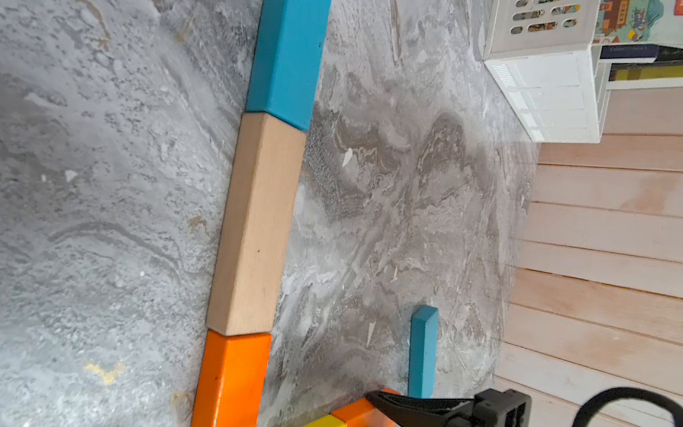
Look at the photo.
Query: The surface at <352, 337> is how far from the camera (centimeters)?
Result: 28
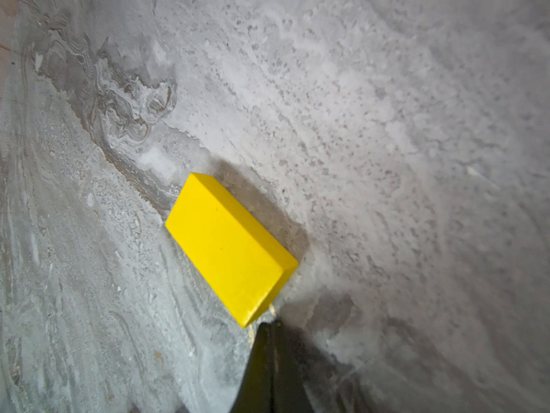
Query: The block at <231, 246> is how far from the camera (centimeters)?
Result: 9
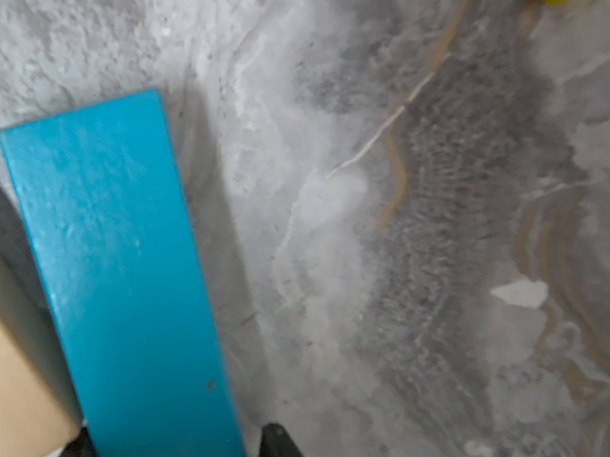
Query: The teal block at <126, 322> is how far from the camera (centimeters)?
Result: 7
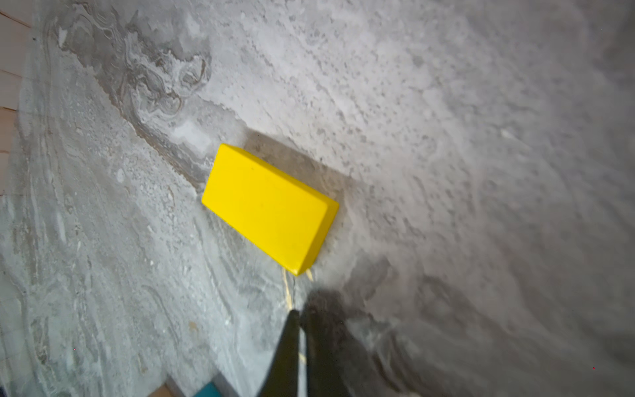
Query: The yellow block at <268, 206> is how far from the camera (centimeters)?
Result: 9
